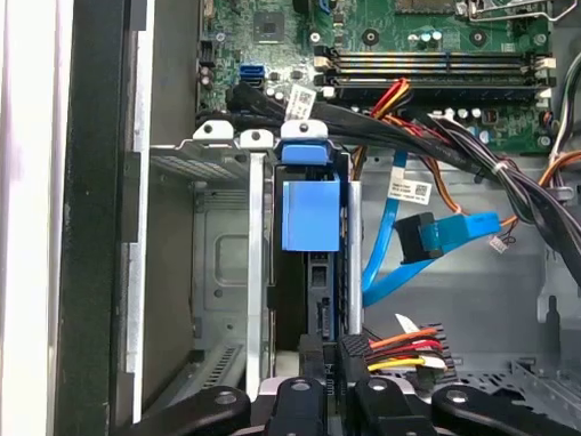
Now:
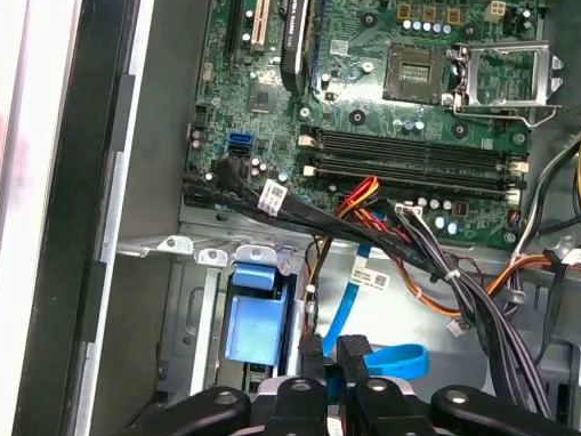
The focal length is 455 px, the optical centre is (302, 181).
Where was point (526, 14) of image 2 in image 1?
out of view
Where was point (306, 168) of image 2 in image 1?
[326, 89]
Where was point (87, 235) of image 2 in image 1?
[116, 120]
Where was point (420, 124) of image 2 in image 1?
[437, 35]
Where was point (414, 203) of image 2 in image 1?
[443, 113]
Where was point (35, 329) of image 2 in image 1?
[70, 230]
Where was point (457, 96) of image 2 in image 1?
[470, 3]
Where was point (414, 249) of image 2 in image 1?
[455, 149]
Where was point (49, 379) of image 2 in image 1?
[92, 284]
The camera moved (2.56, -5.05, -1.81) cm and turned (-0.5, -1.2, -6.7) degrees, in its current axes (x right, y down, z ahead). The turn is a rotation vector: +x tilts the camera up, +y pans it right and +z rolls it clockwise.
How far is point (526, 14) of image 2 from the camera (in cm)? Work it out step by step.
Same point in image 1: out of view, so can't triangulate
Depth by eye: about 32.3 cm
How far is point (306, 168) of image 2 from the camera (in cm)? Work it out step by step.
Same point in image 1: (326, 89)
Lens distortion: small
With the camera's turn undone = (326, 89) rotated by (0.5, 1.2, 6.7) degrees = (346, 89)
Disparity in y = 89 - 168 = -79 px
Pixels from centre = 89 - 181 = -92 px
Depth = (focal length * move down - pixels from centre * move ahead) / disparity = (455 * (-5.05) - (-92) * (-1.81)) / (-79) = (-2297.75 - 166.52) / (-79) = -2464.27 / (-79) = 31.2 cm
